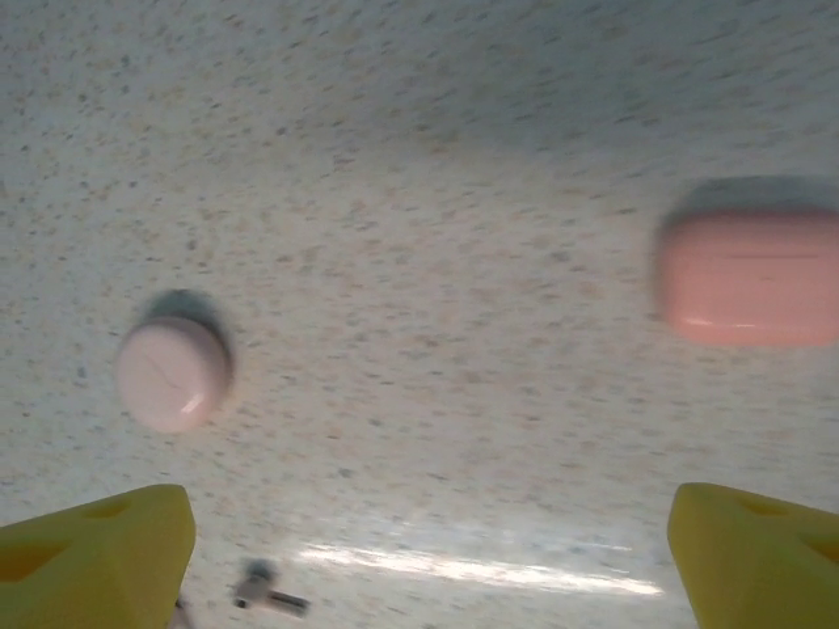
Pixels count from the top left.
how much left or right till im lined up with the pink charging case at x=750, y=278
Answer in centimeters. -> 10.1 centimetres right.
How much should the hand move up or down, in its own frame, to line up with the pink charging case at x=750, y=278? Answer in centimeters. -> 1.4 centimetres up.
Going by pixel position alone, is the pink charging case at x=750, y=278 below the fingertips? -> No.
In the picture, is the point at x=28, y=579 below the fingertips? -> Yes.
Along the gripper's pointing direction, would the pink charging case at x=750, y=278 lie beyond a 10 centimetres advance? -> No.
